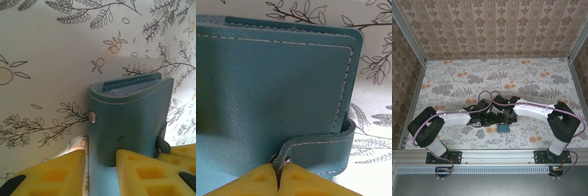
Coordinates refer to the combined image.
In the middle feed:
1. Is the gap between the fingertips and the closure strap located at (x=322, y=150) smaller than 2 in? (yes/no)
Yes
